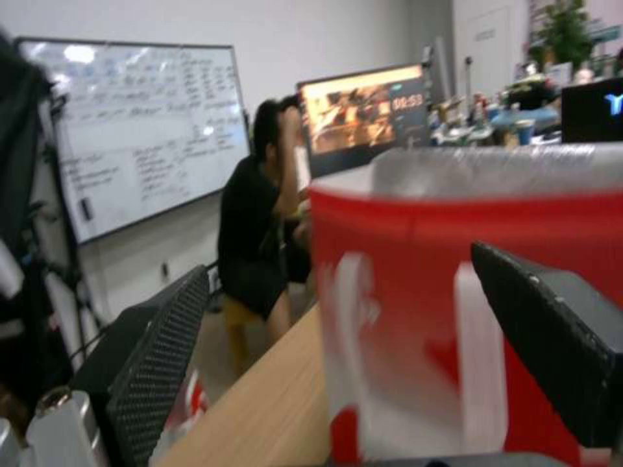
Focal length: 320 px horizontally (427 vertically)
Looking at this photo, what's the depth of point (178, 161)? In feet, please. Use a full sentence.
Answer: Point (178, 161) appears at a camera distance of 7.8 feet.
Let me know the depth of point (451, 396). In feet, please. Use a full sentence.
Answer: The depth at point (451, 396) is 0.8 feet.
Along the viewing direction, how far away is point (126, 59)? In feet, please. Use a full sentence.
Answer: Point (126, 59) is at a depth of 6.7 feet.
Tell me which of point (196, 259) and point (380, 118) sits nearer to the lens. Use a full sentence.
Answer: Weighing point (196, 259) against point (380, 118) for camera distance, the nearer is point (380, 118).
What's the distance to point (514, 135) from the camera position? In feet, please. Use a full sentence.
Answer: The camera is separated from point (514, 135) by 6.2 feet.
